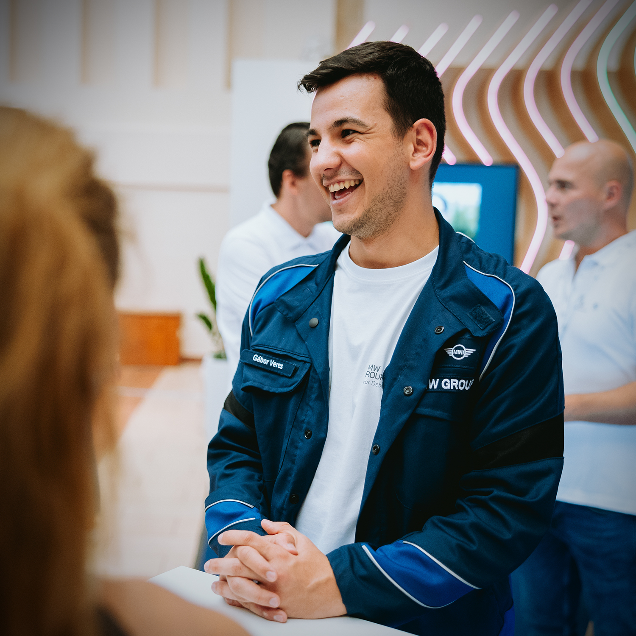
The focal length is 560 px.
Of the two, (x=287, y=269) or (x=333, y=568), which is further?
(x=287, y=269)

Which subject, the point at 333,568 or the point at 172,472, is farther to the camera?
the point at 172,472

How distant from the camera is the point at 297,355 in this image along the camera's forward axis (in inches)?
50.2

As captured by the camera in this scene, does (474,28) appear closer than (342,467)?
No

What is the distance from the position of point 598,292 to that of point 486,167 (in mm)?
1521

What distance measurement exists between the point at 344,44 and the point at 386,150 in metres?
5.48

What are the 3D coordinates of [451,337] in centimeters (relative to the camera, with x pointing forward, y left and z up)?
(116, -28, -4)

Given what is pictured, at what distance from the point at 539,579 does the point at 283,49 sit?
639 centimetres

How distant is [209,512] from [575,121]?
3.96m

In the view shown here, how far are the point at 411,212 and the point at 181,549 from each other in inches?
101

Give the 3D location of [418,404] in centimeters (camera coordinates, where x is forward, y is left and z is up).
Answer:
(114, -21, -18)

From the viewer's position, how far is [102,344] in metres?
0.53

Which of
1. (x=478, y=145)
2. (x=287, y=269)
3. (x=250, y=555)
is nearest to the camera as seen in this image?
(x=250, y=555)

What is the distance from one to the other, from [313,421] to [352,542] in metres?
0.27

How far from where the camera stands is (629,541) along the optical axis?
1.83 metres

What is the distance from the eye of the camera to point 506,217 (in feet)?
10.7

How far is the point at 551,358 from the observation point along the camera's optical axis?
3.67 feet

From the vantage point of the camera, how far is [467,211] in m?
3.24

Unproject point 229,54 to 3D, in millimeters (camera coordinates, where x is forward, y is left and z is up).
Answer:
(7145, 1142, 3393)

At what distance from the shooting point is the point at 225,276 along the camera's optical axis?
253cm

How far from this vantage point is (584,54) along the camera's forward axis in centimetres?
404

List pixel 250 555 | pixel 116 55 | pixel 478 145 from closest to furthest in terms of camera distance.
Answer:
pixel 250 555, pixel 478 145, pixel 116 55

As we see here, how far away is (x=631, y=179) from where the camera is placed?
84.4 inches
